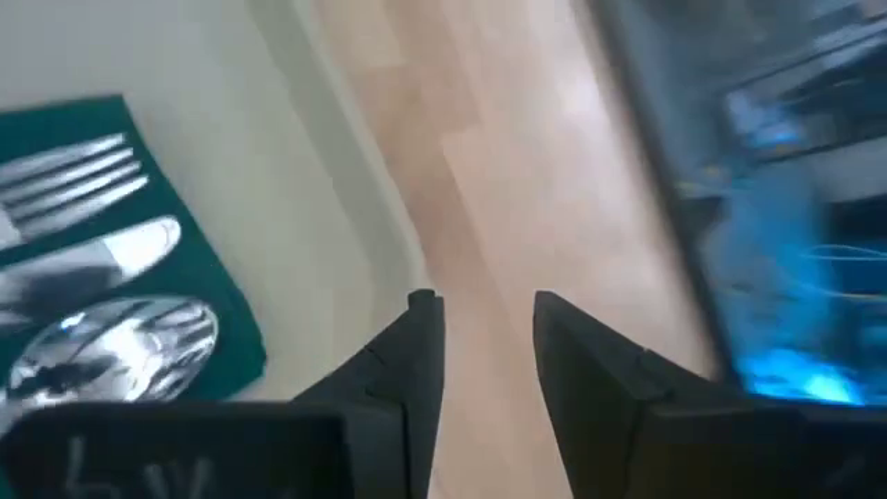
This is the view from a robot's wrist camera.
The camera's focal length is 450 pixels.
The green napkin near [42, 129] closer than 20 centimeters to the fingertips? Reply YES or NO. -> YES
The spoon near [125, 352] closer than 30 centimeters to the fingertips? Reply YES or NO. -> YES
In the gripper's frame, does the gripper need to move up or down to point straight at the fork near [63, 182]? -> up
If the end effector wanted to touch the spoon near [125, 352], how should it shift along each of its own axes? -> 12.0 centimeters to the left, 3.2 centimeters down and 3.5 centimeters forward
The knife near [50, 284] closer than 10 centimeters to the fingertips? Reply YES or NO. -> NO
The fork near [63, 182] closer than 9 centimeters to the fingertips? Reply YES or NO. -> NO
